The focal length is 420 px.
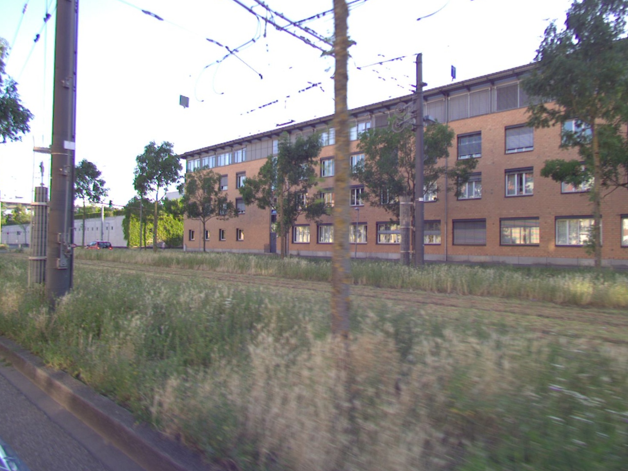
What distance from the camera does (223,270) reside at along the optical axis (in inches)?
776

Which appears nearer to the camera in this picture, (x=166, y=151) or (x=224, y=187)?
(x=166, y=151)

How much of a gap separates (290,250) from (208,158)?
66.5 ft

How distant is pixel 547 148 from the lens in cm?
2895

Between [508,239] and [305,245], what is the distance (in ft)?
68.7

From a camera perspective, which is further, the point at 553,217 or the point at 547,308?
the point at 553,217

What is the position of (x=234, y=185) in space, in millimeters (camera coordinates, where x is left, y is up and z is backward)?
(9994, 6147, -53932)

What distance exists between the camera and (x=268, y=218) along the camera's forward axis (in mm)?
49292

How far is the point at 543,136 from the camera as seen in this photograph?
2917 cm

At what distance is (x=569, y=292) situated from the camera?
9979 mm

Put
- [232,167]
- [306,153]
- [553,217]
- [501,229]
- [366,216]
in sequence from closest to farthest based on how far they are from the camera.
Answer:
1. [306,153]
2. [553,217]
3. [501,229]
4. [366,216]
5. [232,167]

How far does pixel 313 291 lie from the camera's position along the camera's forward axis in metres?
12.4

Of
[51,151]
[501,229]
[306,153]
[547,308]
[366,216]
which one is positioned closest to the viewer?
[51,151]

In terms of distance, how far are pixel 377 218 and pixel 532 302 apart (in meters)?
28.8

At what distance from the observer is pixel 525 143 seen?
99.0 feet

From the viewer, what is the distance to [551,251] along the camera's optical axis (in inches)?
1129

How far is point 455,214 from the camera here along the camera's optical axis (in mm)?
33491

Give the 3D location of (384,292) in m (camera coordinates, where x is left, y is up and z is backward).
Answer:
(-2.09, -1.65, -12.53)

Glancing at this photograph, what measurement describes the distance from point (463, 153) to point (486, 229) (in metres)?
6.29

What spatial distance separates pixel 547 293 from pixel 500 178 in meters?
23.2

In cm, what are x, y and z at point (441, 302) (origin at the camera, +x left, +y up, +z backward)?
(-312, -160, -1028)

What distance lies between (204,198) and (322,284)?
36.4 m

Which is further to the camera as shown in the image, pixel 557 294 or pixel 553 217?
pixel 553 217
